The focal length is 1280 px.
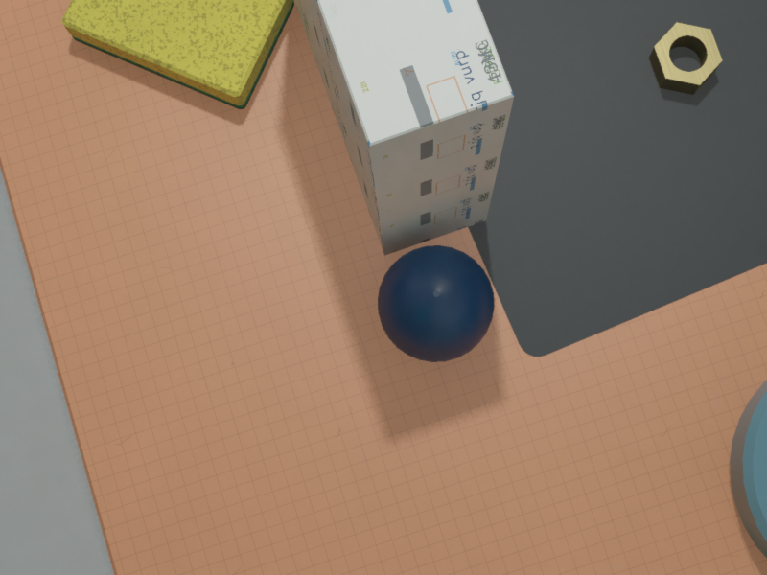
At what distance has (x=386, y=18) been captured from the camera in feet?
1.611

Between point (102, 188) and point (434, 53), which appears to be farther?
point (102, 188)

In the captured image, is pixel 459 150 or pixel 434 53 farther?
pixel 459 150

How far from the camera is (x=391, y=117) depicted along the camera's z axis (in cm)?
48.4

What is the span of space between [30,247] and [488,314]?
254 mm

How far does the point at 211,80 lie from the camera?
2.248 feet

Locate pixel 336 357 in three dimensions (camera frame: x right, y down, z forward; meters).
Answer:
(-0.025, 0.038, 0.683)

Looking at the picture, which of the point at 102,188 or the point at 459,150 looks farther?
the point at 102,188

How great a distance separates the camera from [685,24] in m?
0.691

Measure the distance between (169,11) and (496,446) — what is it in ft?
0.959

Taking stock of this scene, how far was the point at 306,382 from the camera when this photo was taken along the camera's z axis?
0.681m

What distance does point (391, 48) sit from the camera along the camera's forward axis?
48.9 centimetres

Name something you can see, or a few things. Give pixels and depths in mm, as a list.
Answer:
- ball (435, 303): 626 mm

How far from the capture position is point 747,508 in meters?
0.638

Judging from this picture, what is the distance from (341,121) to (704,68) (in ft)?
0.658

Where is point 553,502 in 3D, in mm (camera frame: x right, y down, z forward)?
(89, 112, 666)

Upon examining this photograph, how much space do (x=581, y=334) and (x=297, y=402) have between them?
0.509 ft

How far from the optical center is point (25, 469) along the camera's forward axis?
4.434ft
